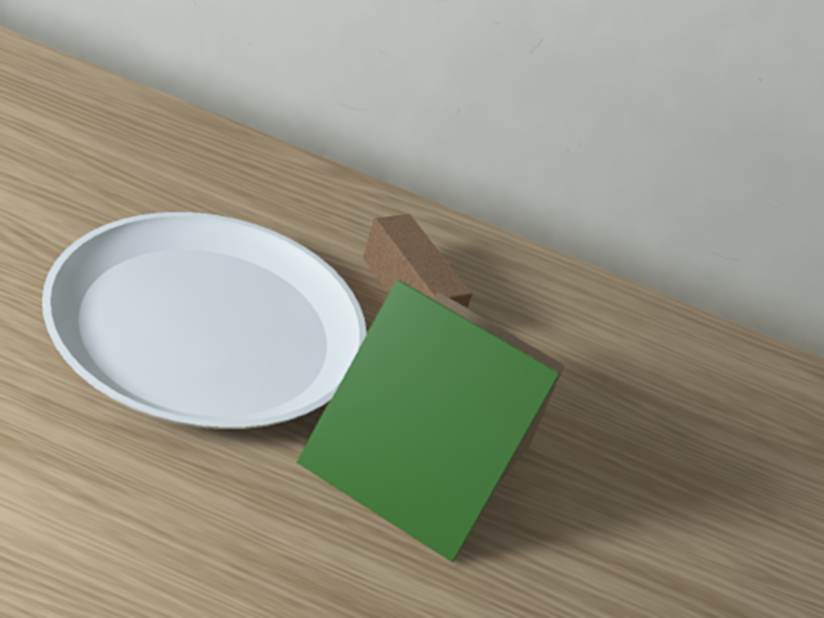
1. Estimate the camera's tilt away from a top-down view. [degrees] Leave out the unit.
52
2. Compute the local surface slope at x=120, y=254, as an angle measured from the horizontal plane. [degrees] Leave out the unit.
28
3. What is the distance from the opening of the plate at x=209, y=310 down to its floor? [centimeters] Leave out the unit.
1.5
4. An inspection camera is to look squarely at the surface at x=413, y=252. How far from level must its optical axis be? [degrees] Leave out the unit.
90
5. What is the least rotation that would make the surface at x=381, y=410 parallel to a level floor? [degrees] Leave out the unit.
56
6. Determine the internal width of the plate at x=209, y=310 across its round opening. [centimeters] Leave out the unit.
19.3
